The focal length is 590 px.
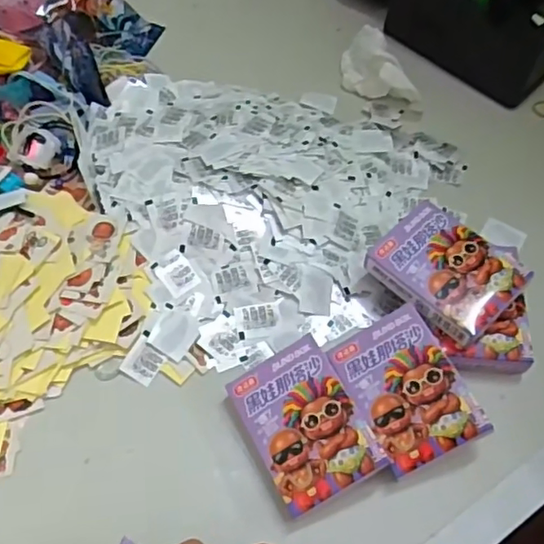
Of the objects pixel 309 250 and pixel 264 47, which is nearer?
pixel 309 250

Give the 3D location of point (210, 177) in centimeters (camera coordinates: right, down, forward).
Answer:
(-4.6, -7.1, 43.8)

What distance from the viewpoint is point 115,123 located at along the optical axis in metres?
0.484

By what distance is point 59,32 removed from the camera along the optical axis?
0.490 meters

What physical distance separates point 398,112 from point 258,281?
218 mm

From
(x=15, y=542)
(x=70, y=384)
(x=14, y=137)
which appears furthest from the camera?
(x=14, y=137)

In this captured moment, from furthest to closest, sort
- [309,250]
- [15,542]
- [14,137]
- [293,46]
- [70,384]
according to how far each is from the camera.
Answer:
[293,46] > [14,137] > [309,250] > [70,384] > [15,542]

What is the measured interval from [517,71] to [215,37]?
282 millimetres

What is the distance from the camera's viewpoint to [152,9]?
0.595 metres

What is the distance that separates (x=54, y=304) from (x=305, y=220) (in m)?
0.187

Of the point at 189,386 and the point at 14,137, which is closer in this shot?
the point at 189,386

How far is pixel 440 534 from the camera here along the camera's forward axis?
0.356 meters

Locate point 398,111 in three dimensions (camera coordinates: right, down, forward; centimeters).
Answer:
(11.2, -14.2, 52.6)

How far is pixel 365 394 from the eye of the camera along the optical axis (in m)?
0.372

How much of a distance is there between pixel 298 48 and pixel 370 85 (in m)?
0.097

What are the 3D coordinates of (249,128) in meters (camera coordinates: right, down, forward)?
(-0.017, -0.112, 0.461)

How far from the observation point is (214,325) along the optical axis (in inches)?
16.23

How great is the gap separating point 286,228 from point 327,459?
0.168 meters

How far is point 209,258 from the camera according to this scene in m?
0.424

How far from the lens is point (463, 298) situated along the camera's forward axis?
38.5cm

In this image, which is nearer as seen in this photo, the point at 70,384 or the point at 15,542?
the point at 15,542

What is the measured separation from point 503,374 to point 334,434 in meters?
0.135

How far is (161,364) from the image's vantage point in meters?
0.397
